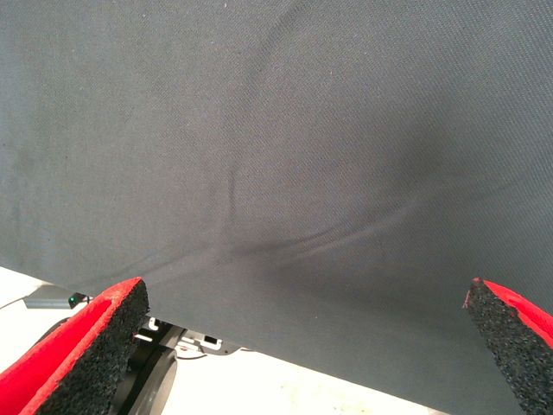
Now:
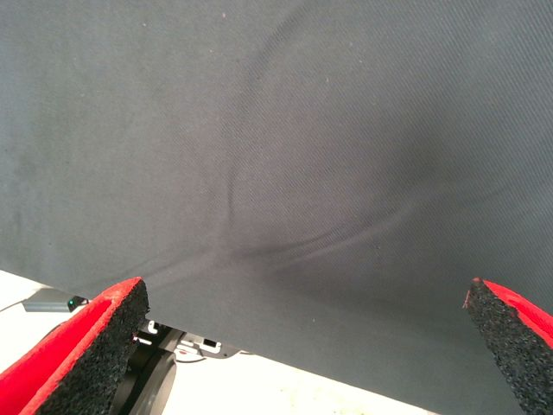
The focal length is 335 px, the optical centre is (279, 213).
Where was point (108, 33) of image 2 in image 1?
[107, 24]
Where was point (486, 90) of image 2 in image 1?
[494, 82]
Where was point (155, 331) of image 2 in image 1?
[156, 328]
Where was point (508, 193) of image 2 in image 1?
[515, 188]
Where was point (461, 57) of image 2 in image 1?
[469, 48]
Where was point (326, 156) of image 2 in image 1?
[329, 150]
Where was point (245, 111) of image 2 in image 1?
[247, 105]
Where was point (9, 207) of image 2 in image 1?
[8, 202]
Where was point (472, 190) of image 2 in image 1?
[478, 185]
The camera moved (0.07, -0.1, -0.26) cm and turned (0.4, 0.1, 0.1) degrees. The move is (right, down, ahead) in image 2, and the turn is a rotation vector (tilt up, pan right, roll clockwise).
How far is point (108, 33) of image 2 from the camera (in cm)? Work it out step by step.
Same point in image 1: (107, 24)
Lens distortion: small
Without the rotation = (107, 24) rotated by (-0.4, -0.1, -0.1) degrees = (107, 27)
Parallax in y = 27 - 33 = -6 px, too small to triangulate
Depth by eye ~ 14.0 cm
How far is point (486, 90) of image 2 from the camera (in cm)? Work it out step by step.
Same point in image 1: (494, 82)
Lens distortion: small
Without the rotation = (494, 82) rotated by (-0.4, -0.1, -0.1) degrees = (492, 84)
Parallax in x = 492 - 486 = 6 px, too small to triangulate
Depth by eye ~ 12.9 cm
